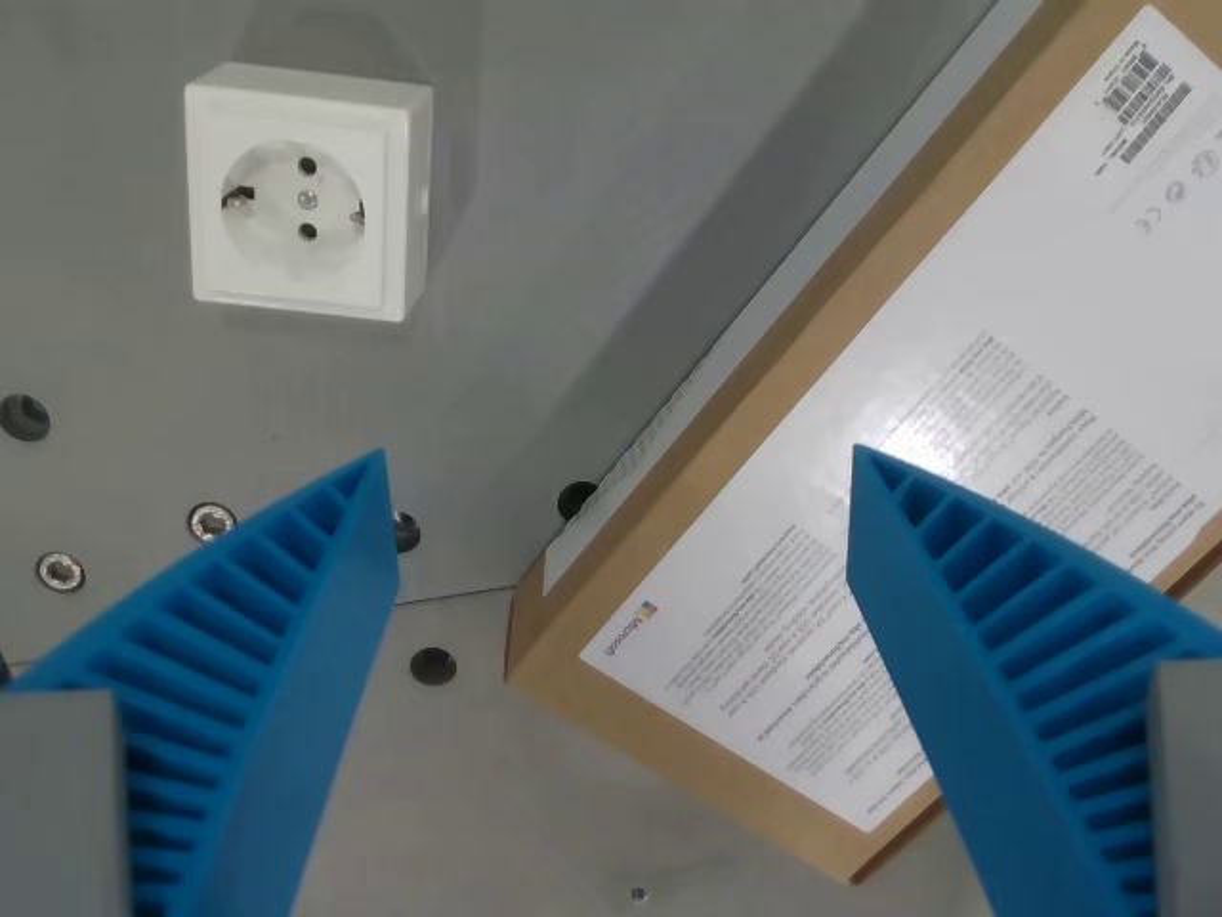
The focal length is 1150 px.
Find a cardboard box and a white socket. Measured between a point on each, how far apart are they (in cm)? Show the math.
Cardboard box: pixel (1066, 409), depth ≈ 34.5 cm
White socket: pixel (308, 163), depth ≈ 34.0 cm
Offset in the image plane ≈ 23.5 cm
Depth offset = 34.5 - 34.0 = 0.5 cm
Straight-line distance = √(offset in the image plane² + depth offset²) = √(23.5² + 0.5²) = 23.5 cm
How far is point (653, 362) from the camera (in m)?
0.400
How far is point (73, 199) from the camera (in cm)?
37.2
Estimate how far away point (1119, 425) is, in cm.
34.7
